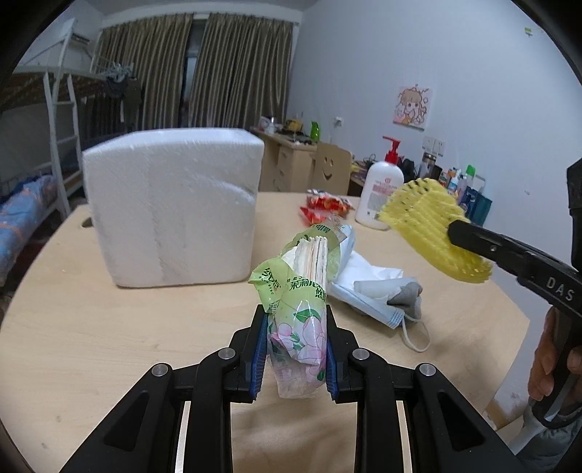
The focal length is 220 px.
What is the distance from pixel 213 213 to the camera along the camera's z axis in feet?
0.610

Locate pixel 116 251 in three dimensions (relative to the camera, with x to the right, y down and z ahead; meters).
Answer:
(-0.171, -0.001, 0.168)

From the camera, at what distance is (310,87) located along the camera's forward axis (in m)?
2.146

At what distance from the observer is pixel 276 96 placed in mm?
2704

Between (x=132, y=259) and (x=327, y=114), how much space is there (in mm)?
2256

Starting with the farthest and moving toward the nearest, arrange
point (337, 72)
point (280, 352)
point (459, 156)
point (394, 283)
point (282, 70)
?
point (282, 70)
point (337, 72)
point (459, 156)
point (394, 283)
point (280, 352)

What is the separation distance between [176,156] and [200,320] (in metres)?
0.145

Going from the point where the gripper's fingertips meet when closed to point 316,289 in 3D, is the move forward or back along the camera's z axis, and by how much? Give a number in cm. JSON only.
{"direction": "back", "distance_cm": 4.0}

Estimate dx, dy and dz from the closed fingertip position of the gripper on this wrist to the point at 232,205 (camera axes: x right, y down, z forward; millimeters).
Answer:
(-52, -76, 58)

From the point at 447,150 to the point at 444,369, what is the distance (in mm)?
1179

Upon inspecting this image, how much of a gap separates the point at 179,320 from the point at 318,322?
0.518ft

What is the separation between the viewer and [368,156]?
1483 mm

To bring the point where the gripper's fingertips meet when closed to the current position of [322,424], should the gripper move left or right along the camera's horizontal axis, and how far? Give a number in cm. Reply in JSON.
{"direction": "right", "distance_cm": 2.2}

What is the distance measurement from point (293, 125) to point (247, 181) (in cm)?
261.3

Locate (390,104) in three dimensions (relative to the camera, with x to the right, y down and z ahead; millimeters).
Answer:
(665, -1014, 1179)

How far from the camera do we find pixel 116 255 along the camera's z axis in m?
0.170

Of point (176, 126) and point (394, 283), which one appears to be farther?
point (176, 126)

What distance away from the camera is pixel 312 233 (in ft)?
0.375

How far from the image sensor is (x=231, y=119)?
2.708 m

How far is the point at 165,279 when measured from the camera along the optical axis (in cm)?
20.8

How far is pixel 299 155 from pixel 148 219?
1482mm

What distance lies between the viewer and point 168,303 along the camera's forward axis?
198 millimetres

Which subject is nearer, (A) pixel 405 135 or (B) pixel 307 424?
(B) pixel 307 424

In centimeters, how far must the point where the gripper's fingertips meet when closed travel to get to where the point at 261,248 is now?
18.6

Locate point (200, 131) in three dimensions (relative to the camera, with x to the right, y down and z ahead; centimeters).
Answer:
(-12.6, -16.5, 25.5)

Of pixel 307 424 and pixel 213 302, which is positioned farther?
pixel 213 302

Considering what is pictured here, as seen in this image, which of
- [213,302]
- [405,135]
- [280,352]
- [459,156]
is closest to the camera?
[280,352]
